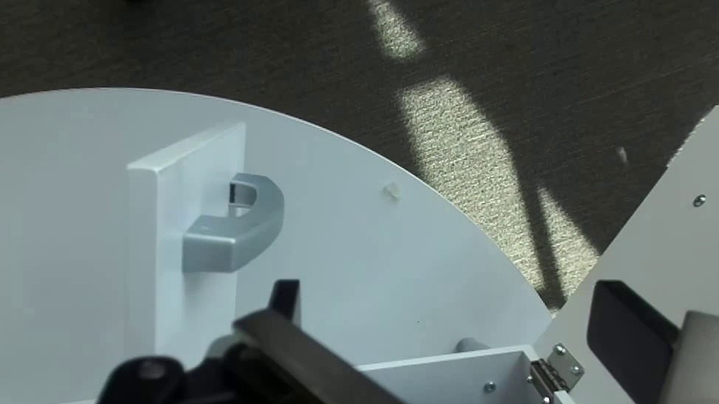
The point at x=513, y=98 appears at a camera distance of 123 centimeters.
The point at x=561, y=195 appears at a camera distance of 130 centimeters.
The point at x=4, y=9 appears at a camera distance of 111 centimeters.
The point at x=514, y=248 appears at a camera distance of 133 centimeters.
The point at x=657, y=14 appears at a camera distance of 121 centimeters.
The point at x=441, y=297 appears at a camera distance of 53 centimeters.
